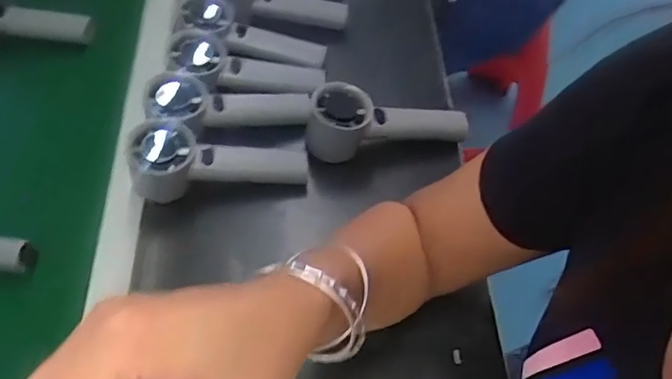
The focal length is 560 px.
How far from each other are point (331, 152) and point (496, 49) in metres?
0.601

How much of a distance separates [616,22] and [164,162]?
0.933m

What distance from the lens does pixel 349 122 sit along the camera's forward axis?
509mm

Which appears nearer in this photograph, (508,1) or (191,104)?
(191,104)

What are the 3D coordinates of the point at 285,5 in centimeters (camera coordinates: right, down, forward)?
(-5.7, -20.7, 63.1)

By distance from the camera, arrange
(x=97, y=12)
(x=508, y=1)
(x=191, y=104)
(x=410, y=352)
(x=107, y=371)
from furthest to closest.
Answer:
(x=508, y=1)
(x=97, y=12)
(x=191, y=104)
(x=410, y=352)
(x=107, y=371)

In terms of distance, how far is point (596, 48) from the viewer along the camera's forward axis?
108.8cm

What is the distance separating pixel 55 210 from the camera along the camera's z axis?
1.882 ft

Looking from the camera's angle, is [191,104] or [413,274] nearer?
[413,274]

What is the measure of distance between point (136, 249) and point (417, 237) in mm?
250

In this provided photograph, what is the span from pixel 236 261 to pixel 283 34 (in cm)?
26.2

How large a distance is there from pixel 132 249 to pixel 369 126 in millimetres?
239

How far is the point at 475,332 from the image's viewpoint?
0.484 m

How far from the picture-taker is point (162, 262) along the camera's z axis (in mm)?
485

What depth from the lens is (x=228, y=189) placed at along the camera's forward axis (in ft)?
1.675

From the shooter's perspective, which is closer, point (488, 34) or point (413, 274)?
point (413, 274)

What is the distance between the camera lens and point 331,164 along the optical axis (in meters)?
0.538

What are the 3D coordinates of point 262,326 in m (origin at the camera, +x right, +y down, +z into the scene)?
(-0.028, 0.052, 0.212)

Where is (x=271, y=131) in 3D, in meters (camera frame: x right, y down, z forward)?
(-0.064, -0.057, 0.550)

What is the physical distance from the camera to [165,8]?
703mm

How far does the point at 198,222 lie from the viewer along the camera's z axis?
1.657 feet

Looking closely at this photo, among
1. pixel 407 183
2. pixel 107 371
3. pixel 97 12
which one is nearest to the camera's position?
pixel 107 371

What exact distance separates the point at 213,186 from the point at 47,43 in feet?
1.006
